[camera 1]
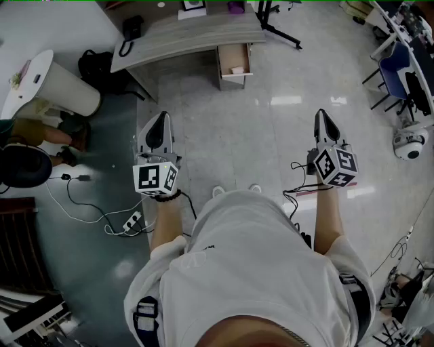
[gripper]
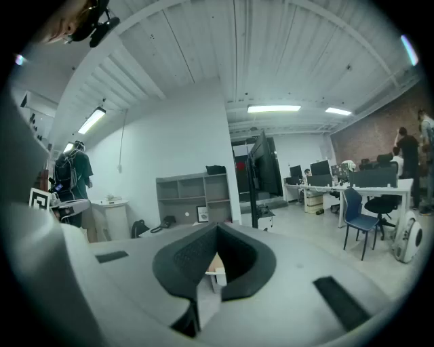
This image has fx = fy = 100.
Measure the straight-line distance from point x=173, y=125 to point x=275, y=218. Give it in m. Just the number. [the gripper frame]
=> 3.16
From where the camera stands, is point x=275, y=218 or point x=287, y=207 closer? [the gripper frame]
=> point x=275, y=218
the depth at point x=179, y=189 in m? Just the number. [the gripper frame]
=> 1.12
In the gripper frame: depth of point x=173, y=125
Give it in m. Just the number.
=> 1.33
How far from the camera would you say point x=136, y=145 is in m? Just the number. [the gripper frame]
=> 1.38
